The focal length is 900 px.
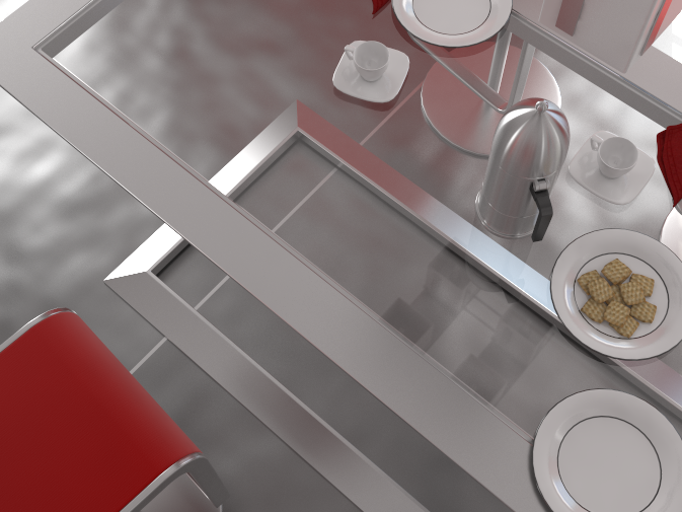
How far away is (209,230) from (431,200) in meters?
0.36

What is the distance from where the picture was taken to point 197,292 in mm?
2478

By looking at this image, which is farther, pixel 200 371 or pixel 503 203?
pixel 200 371

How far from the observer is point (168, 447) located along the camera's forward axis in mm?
1553

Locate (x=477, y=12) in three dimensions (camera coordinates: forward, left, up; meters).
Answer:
(1.61, -0.25, 0.44)

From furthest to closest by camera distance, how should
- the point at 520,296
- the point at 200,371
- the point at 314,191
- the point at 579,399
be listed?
the point at 200,371
the point at 314,191
the point at 520,296
the point at 579,399

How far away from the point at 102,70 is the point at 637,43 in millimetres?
1039

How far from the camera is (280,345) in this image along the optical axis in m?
2.40

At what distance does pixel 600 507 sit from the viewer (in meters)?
1.23

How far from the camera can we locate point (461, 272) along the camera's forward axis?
4.56 ft

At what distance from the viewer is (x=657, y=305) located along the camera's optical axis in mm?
1355

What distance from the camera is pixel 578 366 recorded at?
1319 mm

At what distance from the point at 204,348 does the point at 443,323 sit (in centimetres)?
116

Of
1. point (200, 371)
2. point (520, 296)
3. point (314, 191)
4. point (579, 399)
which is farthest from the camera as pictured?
point (200, 371)

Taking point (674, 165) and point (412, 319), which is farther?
point (674, 165)

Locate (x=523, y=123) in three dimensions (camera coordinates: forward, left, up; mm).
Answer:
(1199, -243, 177)

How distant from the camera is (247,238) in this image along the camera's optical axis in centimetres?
142

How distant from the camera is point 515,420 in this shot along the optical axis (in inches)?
50.6

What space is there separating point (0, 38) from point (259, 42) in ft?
1.54

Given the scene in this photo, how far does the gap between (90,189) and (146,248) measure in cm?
28

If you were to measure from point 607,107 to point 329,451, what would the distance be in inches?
44.9

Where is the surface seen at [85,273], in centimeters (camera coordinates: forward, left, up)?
(251, 72, -5)

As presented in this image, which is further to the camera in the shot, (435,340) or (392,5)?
(392,5)
